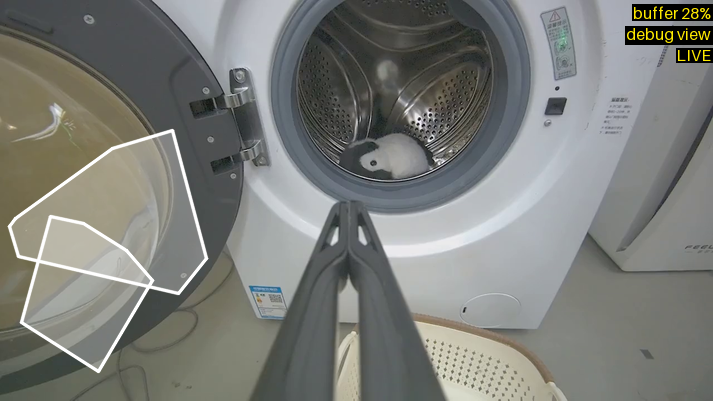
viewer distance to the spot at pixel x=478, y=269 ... 47.6 centimeters
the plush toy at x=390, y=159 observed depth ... 58.5 centimeters
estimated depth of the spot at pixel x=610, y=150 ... 34.5 centimeters
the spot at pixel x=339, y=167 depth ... 51.9 centimeters
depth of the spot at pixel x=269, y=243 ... 49.0 centimeters
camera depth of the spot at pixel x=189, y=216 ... 35.0 centimeters
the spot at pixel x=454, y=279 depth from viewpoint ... 49.5 centimeters
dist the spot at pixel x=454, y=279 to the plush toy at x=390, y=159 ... 27.0 centimeters
